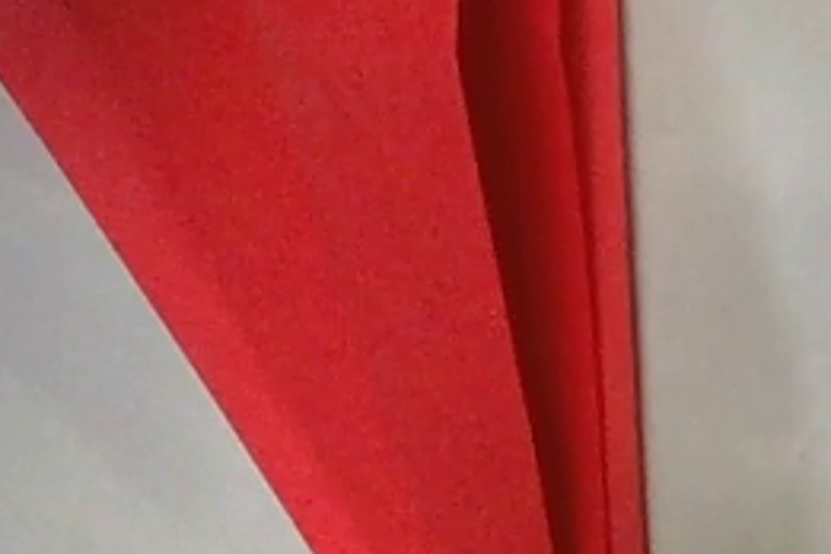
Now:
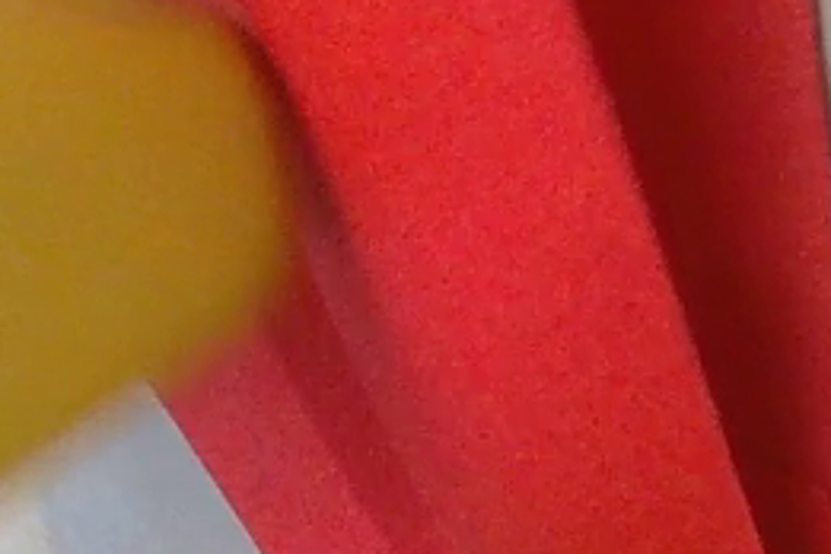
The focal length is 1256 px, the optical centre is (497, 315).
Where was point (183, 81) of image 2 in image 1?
moved
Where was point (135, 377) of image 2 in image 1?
moved
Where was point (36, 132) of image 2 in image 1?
out of view
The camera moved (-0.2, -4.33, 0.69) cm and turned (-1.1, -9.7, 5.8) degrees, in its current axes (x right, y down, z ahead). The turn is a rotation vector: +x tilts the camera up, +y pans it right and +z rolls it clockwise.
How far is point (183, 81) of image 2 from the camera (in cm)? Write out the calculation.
Same point in image 1: it moved, so can't triangulate
Depth ~ 6.2 cm
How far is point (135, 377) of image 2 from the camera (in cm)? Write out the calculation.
Same point in image 1: it moved, so can't triangulate
Depth ~ 6.3 cm
